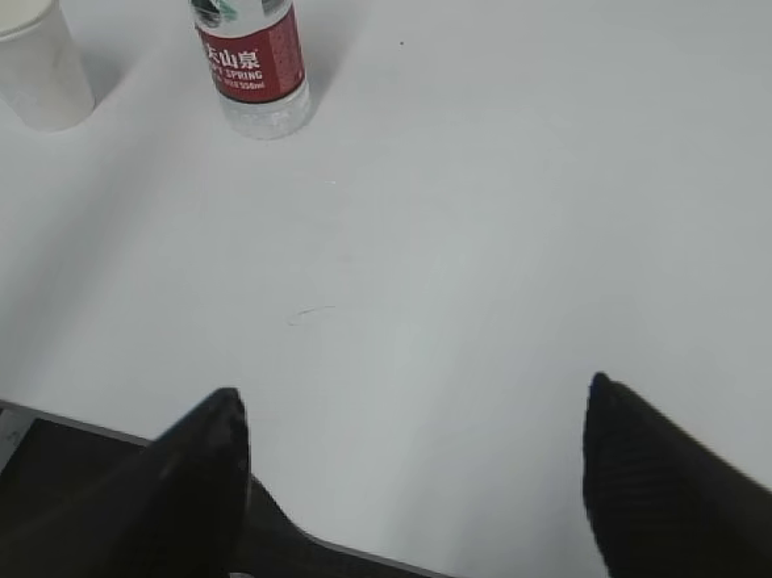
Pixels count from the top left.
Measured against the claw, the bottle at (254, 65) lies left.
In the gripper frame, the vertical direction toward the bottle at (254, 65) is up.
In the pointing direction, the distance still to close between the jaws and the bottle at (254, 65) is 341 millimeters.
